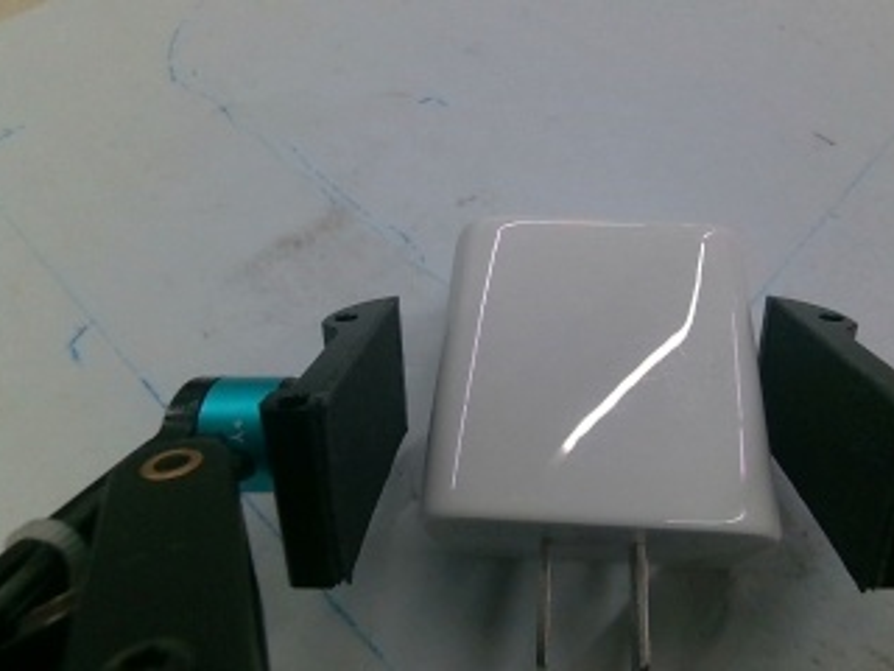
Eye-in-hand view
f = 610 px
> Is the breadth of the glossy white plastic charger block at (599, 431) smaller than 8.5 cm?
Yep.
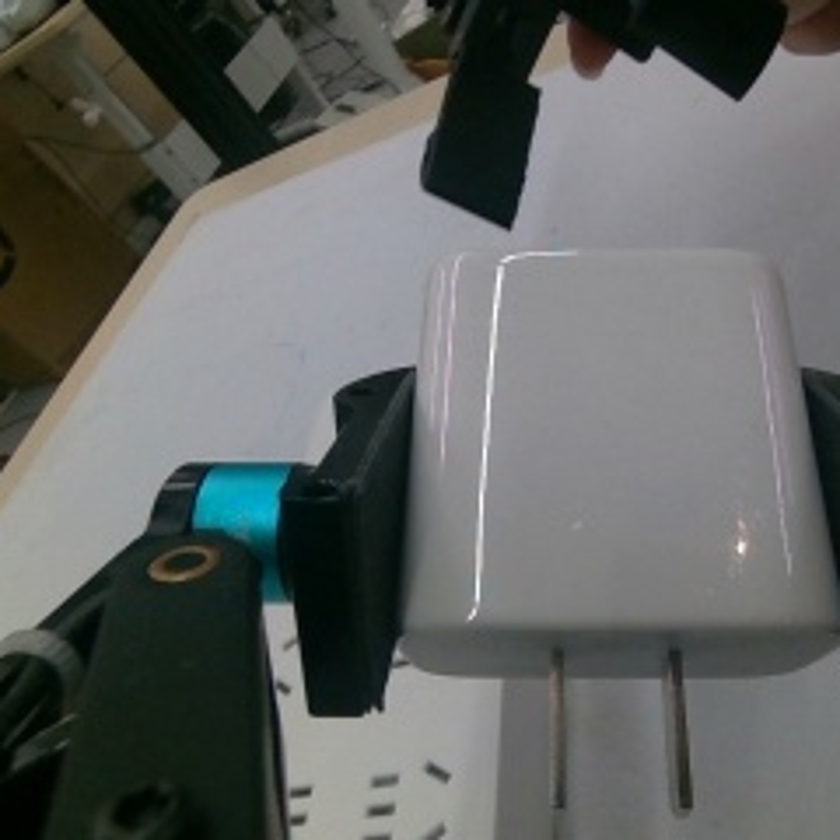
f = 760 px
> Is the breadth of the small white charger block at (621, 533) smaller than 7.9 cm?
Yep.
